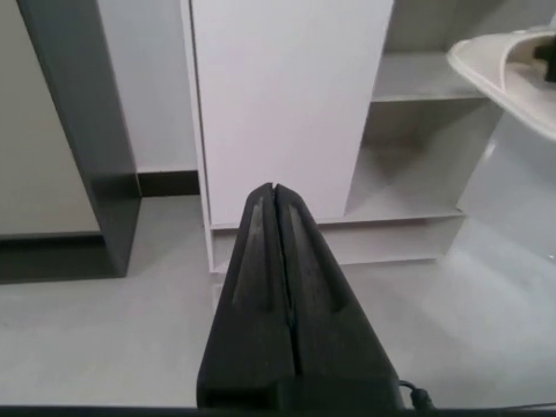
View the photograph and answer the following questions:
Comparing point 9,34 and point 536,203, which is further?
point 536,203

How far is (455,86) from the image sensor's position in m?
0.688

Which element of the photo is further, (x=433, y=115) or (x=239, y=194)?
(x=433, y=115)

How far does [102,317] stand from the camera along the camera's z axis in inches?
28.57

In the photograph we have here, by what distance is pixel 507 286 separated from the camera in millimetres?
862

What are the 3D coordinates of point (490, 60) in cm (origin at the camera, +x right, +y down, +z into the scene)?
(23.9, -16.7, 45.2)

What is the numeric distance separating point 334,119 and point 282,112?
85 millimetres

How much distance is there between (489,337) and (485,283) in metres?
0.136

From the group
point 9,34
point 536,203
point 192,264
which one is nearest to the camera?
point 9,34

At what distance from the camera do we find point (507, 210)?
693mm

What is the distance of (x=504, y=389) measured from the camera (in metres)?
0.698

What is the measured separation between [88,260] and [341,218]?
21.36 inches

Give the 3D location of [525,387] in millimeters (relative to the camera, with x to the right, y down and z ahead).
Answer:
(438, 319, 705)

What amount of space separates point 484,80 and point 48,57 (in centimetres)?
54.8

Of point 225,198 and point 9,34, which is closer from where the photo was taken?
point 9,34

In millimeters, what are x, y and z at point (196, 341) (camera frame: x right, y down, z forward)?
(-156, 253, 707)

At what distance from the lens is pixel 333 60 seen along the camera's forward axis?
0.548 meters

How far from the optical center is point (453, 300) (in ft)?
2.698

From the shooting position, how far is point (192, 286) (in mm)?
795

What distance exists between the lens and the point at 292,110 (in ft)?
1.930

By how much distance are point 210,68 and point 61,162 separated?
0.286 metres

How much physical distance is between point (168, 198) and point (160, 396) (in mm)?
504

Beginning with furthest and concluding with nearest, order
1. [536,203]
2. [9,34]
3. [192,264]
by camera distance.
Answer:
[192,264], [536,203], [9,34]
